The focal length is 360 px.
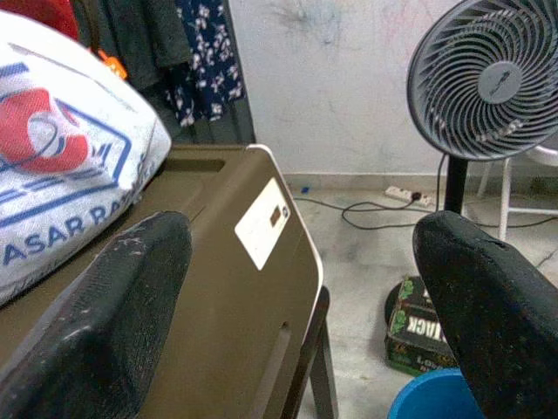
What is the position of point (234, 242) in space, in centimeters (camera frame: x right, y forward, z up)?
(-4.1, 30.4, -2.7)

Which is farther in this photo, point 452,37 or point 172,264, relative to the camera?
point 452,37

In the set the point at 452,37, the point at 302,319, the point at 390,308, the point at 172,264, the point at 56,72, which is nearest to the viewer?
the point at 172,264

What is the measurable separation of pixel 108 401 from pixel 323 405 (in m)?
0.792

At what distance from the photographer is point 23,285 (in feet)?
0.843

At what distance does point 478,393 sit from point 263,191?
0.299m

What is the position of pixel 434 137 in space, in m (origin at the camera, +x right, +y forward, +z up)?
(0.259, 0.600, 0.125)

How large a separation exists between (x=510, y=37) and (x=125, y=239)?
25.18 inches

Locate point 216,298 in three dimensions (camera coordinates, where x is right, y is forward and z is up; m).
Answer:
(-0.050, 0.271, -0.068)

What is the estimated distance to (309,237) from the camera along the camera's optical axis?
440 mm

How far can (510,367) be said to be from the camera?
63mm

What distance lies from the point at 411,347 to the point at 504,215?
0.536m

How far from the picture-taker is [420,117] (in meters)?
0.590

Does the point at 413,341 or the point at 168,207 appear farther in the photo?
the point at 413,341

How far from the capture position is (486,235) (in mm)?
80

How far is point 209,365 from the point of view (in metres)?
0.255

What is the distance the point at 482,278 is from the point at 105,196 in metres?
0.285

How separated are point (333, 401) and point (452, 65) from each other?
67.7cm

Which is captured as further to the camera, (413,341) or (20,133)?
(413,341)

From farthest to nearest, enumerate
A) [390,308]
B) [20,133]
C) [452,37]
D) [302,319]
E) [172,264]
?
1. [390,308]
2. [452,37]
3. [302,319]
4. [20,133]
5. [172,264]

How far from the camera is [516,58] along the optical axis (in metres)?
0.531

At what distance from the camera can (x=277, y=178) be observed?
0.392 m

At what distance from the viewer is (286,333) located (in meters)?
0.358
